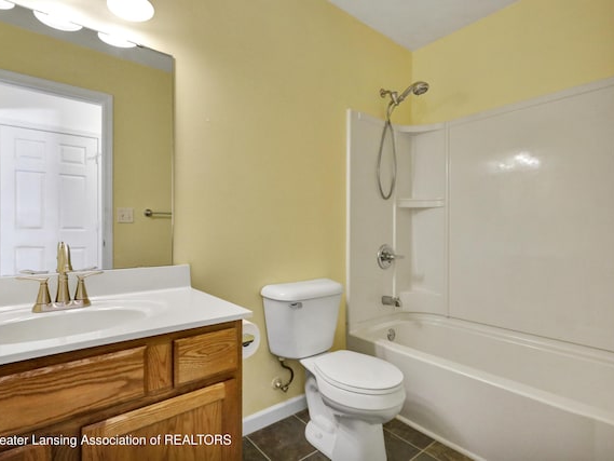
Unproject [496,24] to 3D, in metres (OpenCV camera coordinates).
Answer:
(1.23, -1.34, 2.16)

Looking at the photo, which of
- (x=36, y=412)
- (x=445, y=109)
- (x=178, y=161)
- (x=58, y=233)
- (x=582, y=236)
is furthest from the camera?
(x=445, y=109)

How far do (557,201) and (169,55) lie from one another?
2.17 meters

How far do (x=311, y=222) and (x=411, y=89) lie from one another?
111cm

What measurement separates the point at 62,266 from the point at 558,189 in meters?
2.43

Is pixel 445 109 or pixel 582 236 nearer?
pixel 582 236

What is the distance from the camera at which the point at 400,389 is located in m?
1.39

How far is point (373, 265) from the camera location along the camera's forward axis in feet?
7.50

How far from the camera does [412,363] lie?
1753 millimetres

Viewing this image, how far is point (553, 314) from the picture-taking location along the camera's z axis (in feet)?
6.28

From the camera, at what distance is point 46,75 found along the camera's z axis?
1.17 metres

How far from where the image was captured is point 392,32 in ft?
7.75

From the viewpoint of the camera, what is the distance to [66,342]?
0.73 m

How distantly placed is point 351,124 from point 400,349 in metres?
1.40

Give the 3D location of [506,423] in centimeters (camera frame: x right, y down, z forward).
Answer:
(86, 83, 143)

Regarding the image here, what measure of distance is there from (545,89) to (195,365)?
2379 mm

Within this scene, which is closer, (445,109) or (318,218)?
(318,218)

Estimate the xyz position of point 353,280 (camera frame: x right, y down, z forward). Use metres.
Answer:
(0.30, 0.33, 2.15)

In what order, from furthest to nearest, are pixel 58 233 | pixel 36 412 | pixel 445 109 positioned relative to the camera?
pixel 445 109 > pixel 58 233 > pixel 36 412

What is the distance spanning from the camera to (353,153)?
214cm

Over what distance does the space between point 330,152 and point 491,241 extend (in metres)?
1.19

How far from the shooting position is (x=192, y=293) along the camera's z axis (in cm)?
134
